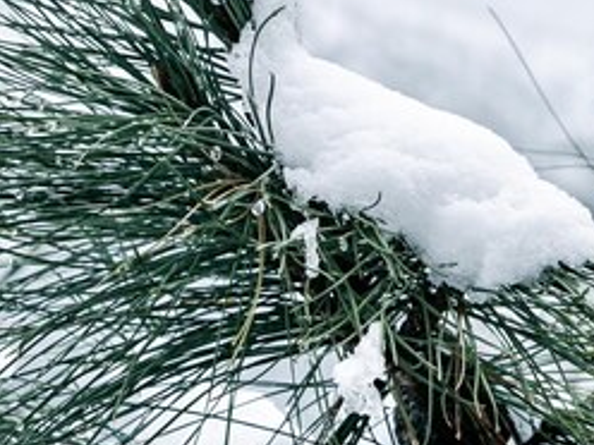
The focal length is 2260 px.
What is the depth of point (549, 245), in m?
0.736
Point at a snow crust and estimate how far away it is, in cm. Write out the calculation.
Position in the image: (398, 156)
Edge pixels: (240, 41), (580, 261)
Size in the image = √((580 − 240)² + (261 − 41)²) = 405 px
True size ≈ 13.5 cm
Distance from the camera = focal length × true size / size in the image = 2260 × 13.5 / 405 = 75.3 cm
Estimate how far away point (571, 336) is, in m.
0.752
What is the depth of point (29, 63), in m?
0.807
